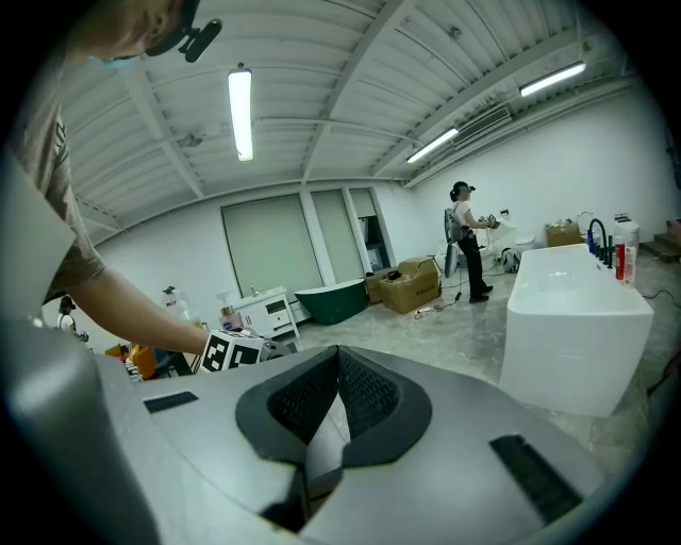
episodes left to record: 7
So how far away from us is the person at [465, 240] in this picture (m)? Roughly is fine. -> 1.6
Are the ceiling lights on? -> yes, they're lit
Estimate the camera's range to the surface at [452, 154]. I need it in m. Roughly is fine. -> 2.6
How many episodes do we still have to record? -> 7 episodes
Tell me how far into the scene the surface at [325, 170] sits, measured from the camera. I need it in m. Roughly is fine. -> 3.0
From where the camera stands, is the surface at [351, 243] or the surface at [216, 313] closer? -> surface at [216, 313]
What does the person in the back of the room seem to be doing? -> standing and handling something
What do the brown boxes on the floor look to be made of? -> cardboard
